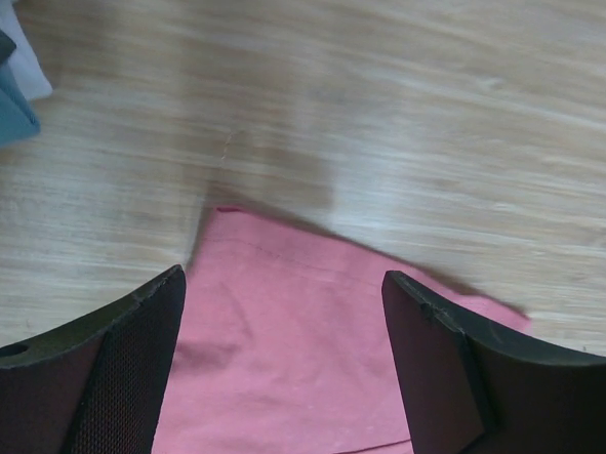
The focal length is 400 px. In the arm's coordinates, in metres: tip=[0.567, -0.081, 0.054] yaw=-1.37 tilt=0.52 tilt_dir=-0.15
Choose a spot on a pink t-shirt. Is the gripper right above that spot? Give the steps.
Pink t-shirt: at (282, 380)
Where the gripper would land: (273, 237)
Error right in the image: about 0.005 m
Error up in the image: about -0.087 m
Image right, in the arm's axes = (cos(yaw), sin(yaw)) = (cos(-1.37), sin(-1.37)) = (0.199, -0.980)
Image up, in the arm's axes = (-sin(yaw), cos(yaw)) = (0.980, 0.199)
Move = error right * image right + error up * image up = 0.005 * (0.199, -0.980) + (-0.087) * (0.980, 0.199) = (-0.084, -0.022) m
Goal = tip + move = (0.567, -0.081) + (-0.084, -0.022) = (0.483, -0.103) m
Distance to move = sqrt((-0.084)^2 + (-0.022)^2) = 0.087 m
Lined up (within 0.02 m)? 0.087 >= 0.02, so no
